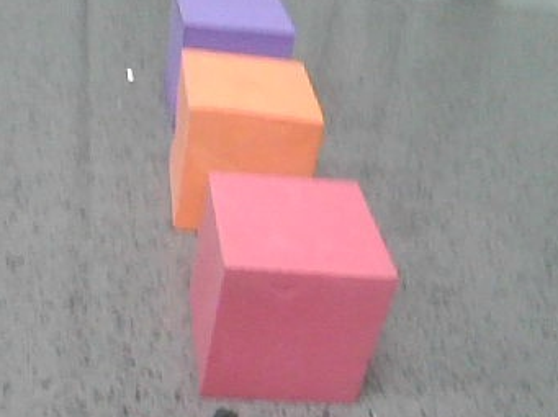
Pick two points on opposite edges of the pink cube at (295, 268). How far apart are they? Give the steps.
Actual size: about 8.3 cm
Edge pixels: (288, 399), (300, 177)
Size in the image = sqrt((300 - 288)^2 + (399 - 177)^2) = 222 px
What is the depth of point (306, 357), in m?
0.284
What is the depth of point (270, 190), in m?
0.296
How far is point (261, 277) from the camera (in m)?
0.260
